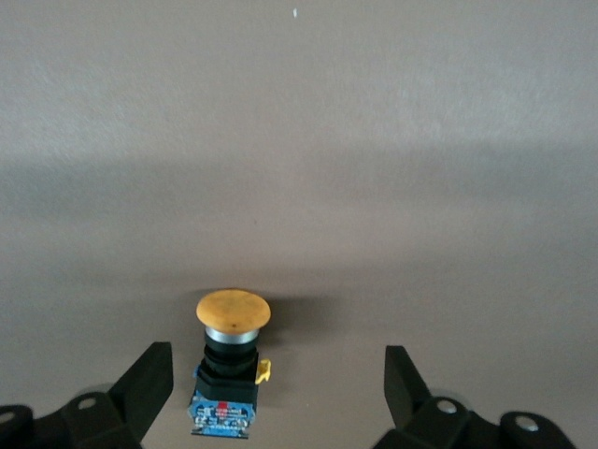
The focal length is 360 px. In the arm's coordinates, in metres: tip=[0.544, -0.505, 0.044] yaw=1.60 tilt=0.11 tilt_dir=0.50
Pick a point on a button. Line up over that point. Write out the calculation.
Button: pixel (231, 360)
Spot straight below the gripper: (279, 317)
Offset right in the picture ≈ -0.026 m
Offset up in the picture ≈ -0.012 m
Picture right, in the arm's axes = (cos(yaw), sin(yaw)) = (cos(1.60), sin(1.60)) = (-0.029, 1.000)
Picture up, in the arm's axes = (-sin(yaw), cos(yaw)) = (-1.000, -0.029)
Move = offset right · picture right + offset up · picture up = -0.026 · (-0.029, 1.000) + (-0.012) · (-1.000, -0.029) = (0.013, -0.026) m
Target = tip + move = (0.544, -0.505) + (0.013, -0.026) = (0.557, -0.531) m
Distance to move = √(0.013² + (-0.026)²) = 0.029 m
Lined up before the move (within 0.02 m)? 0.029 ≥ 0.02, so no
